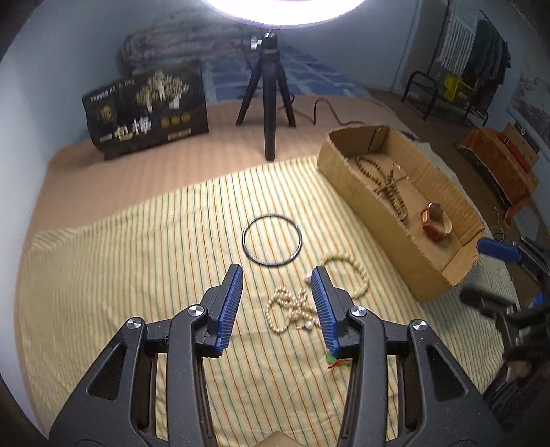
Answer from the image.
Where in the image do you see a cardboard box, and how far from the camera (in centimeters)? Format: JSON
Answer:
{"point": [375, 206], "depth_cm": 22.2}
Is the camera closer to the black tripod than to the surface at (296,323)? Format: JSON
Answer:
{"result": false}
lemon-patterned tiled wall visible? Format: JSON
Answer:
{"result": false}
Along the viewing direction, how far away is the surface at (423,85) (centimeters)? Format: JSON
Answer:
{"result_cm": 128.4}
